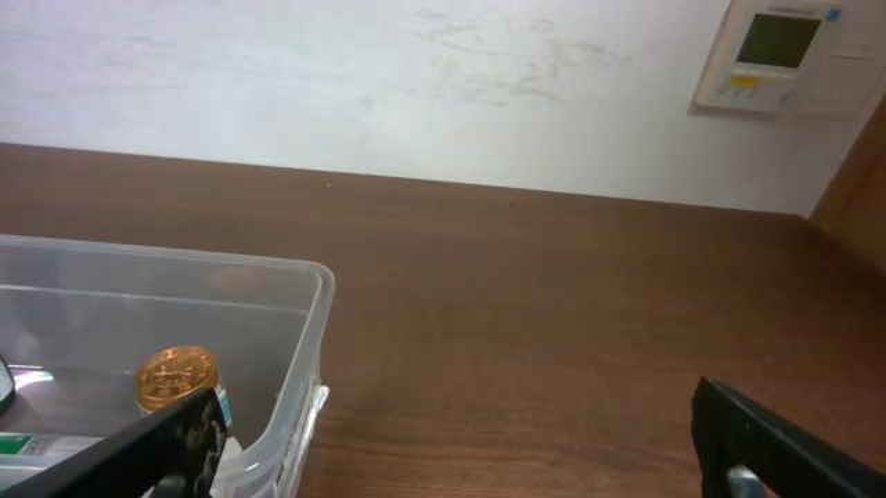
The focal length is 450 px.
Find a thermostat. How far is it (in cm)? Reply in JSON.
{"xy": [777, 39], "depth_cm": 51.7}
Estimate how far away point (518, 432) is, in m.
0.29
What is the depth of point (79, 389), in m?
0.29
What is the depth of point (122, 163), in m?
0.57
